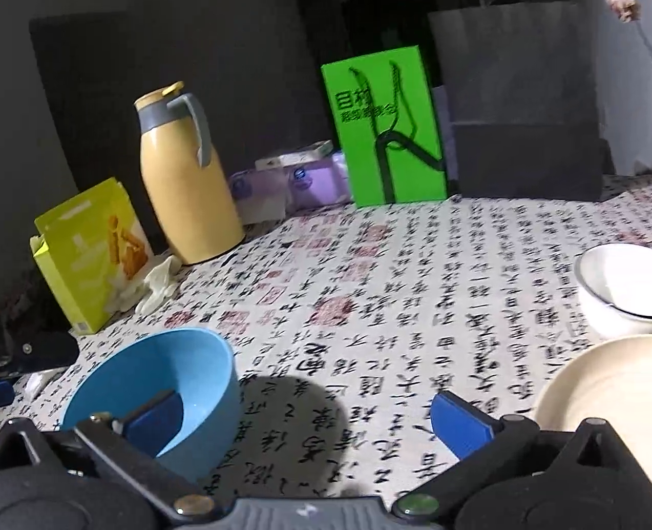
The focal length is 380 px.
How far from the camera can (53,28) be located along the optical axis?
6.828ft

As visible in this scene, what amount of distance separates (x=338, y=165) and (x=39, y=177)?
2592mm

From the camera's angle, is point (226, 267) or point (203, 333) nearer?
point (203, 333)

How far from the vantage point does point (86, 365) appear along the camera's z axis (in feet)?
1.457

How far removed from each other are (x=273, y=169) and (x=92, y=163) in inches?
106.37

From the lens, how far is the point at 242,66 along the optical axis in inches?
107.74

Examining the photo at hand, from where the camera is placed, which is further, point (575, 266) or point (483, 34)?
point (483, 34)

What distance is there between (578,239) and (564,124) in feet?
0.686

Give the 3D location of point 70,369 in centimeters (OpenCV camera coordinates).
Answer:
(-36.9, 14.3, 44.5)

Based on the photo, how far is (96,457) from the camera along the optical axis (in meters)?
0.071

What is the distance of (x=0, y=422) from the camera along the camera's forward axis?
35.9 centimetres

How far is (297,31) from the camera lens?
10.188 feet

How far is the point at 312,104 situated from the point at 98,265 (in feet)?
10.231

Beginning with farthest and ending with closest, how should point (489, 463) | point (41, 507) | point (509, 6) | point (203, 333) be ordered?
point (509, 6), point (203, 333), point (489, 463), point (41, 507)

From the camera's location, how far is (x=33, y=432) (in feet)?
0.233

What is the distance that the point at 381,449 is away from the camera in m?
0.246

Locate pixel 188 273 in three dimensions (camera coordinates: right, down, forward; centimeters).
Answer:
(-24.5, 1.3, 65.0)
